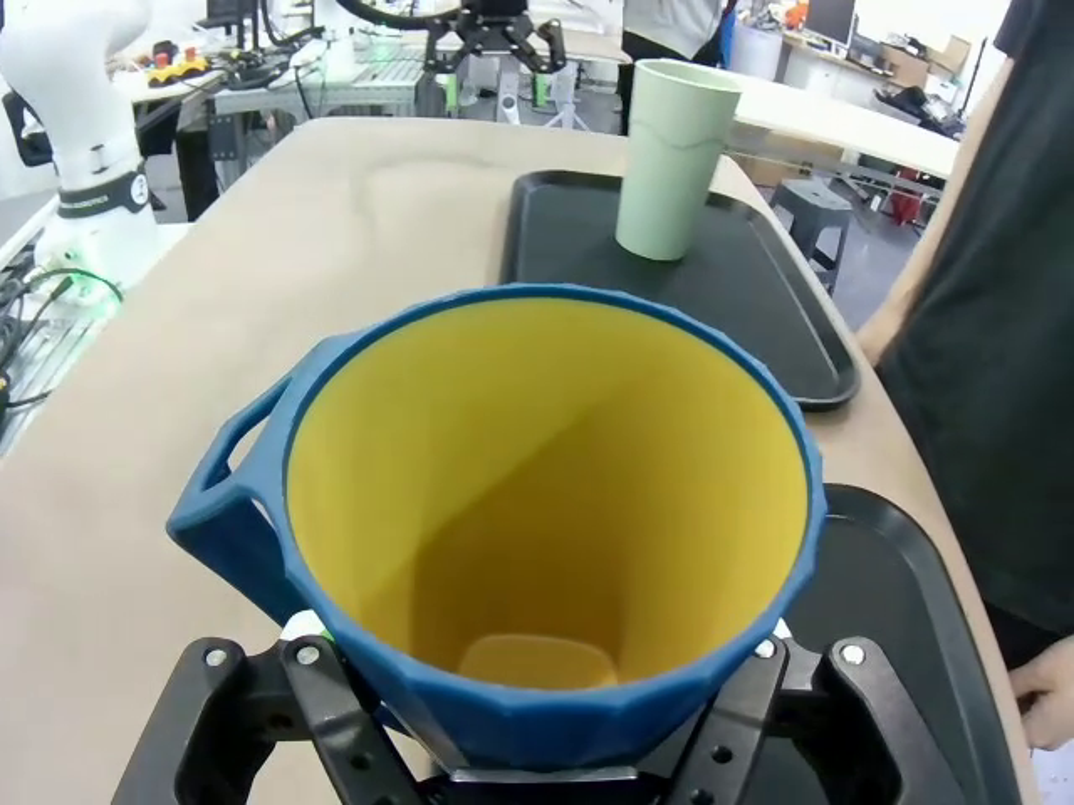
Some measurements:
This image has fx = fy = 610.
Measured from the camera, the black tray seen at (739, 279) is five hundred eight millimetres away.
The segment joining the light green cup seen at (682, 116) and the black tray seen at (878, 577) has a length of three hundred fifty-one millimetres.
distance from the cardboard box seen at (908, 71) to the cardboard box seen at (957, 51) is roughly four hundred fifty-eight millimetres
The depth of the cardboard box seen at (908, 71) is three thousand two hundred fifty-eight millimetres.
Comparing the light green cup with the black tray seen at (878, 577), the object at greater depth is the light green cup.
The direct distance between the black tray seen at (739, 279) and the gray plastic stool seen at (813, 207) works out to two thousand seventy-eight millimetres.
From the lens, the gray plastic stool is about two thousand two hundred ten millimetres away.
